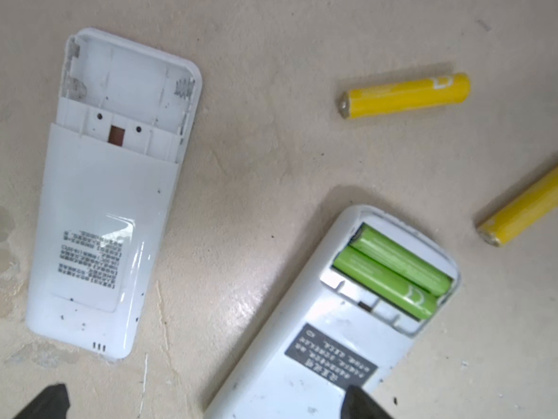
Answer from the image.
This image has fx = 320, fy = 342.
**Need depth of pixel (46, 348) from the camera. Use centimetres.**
14.2 centimetres.

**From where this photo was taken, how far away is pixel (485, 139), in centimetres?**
15.4 centimetres.

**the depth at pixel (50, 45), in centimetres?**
11.5 centimetres.

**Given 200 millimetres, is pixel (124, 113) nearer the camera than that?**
Yes.

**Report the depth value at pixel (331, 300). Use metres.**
0.139 metres.

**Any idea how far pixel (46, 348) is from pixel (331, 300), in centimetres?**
14.6 centimetres.

